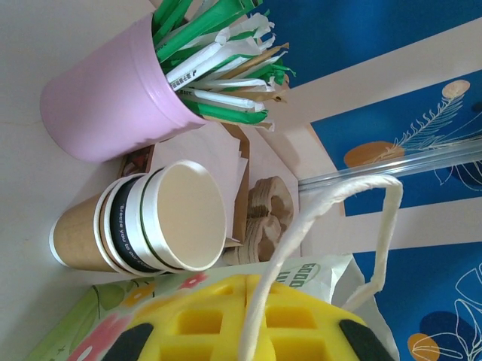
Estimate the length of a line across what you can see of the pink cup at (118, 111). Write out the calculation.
True span ~ 9.4 cm
Edges: (90, 54), (137, 147)
Span in the image = sqrt((137 - 90)**2 + (147 - 54)**2) = 104 px
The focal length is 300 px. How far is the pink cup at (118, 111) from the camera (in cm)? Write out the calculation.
Depth = focal length * true span / span in the image = 300 * 9.4 / 104 = 27.1 cm
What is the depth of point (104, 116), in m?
0.266
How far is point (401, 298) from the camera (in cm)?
72.2
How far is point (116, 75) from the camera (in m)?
0.244
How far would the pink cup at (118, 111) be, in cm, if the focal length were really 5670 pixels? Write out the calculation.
Depth = focal length * true span / span in the image = 5670 * 9.4 / 104 = 512.5 cm
